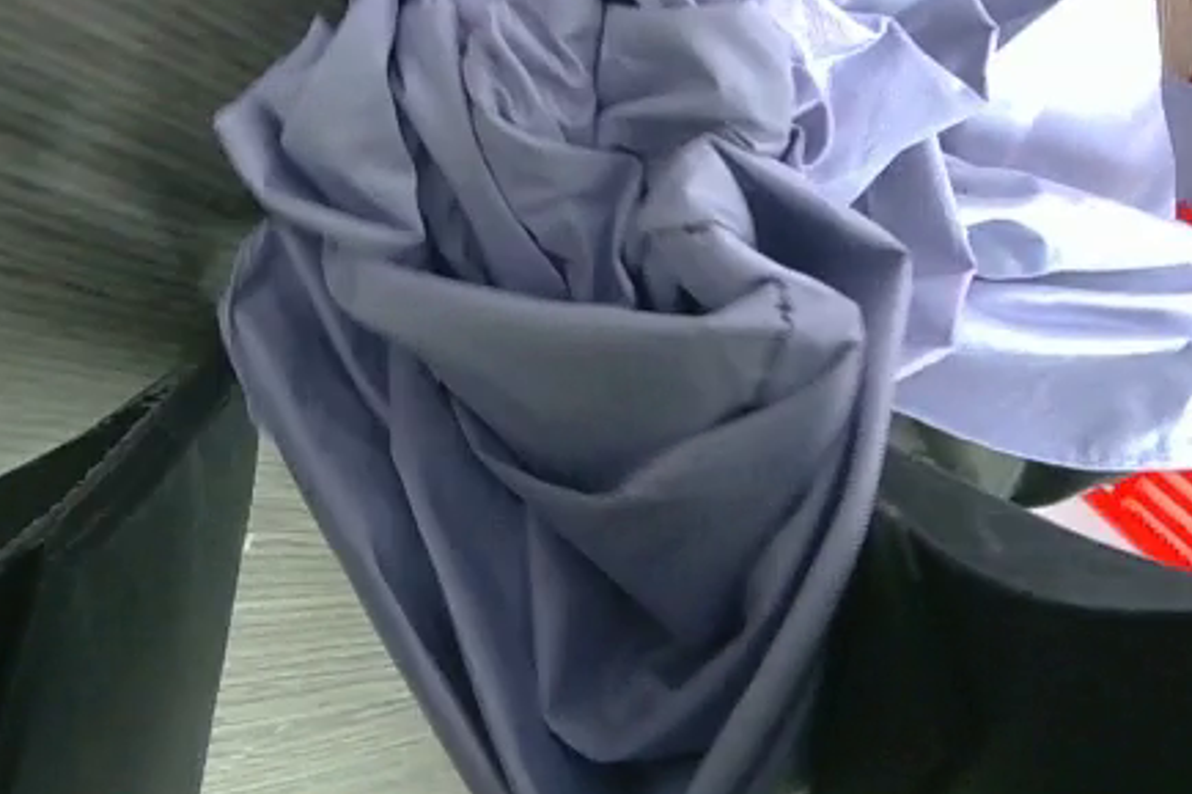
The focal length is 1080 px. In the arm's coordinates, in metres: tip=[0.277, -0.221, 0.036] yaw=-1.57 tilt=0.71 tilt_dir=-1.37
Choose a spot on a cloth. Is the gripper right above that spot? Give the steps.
Cloth: pixel (674, 166)
Where the gripper would land: (377, 282)
Error right in the image ≈ 0.003 m
Error up in the image ≈ 0.051 m
Image right, in the arm's axes = (cos(yaw), sin(yaw)) = (cos(-1.57), sin(-1.57)) = (0.001, -1.000)
Image up, in the arm's axes = (-sin(yaw), cos(yaw)) = (1.000, 0.001)
Move = error right × image right + error up × image up = 0.003 × (0.001, -1.000) + 0.051 × (1.000, 0.001) = (0.051, -0.003) m
New position = tip + move = (0.277, -0.221) + (0.051, -0.003) = (0.328, -0.224) m
Distance to move = √(0.051² + (-0.003)²) = 0.051 m
Lined up (within 0.02 m)? 0.051 ≥ 0.02, so no
